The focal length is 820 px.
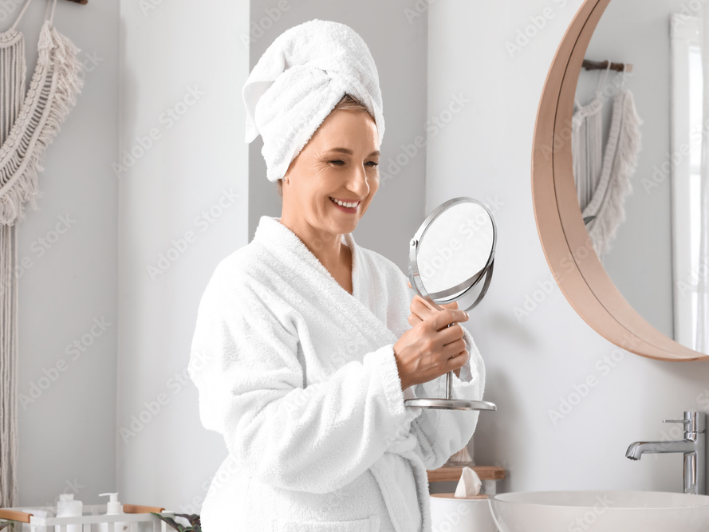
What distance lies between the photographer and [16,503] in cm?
219

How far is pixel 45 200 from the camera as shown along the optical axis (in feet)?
7.50

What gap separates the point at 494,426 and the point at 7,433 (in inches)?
51.1

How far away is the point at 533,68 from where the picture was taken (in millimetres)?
1708

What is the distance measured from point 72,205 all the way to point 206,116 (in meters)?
0.57

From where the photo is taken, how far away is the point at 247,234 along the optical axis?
70.1 inches

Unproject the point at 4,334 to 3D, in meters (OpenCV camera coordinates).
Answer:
(-0.94, 0.18, 2.20)

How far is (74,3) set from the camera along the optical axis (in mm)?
2365

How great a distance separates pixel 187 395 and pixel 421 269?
1103 millimetres

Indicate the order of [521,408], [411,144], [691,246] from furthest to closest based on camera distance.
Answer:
[411,144] > [521,408] > [691,246]

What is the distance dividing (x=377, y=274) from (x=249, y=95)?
329 millimetres

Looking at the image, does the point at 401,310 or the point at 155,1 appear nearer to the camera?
the point at 401,310

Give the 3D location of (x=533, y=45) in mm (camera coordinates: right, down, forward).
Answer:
(377, -464, 1708)

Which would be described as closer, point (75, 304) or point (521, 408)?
point (521, 408)

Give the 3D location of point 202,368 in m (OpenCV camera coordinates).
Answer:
(-0.20, 0.13, 1.05)

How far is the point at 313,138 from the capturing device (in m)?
1.11

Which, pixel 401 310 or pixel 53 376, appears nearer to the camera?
pixel 401 310

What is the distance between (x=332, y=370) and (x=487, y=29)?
109 cm

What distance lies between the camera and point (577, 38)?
1534mm

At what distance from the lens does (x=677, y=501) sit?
1.30m

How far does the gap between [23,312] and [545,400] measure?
56.5 inches

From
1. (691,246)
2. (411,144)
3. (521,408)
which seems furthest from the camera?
(411,144)

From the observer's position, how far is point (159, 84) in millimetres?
2241
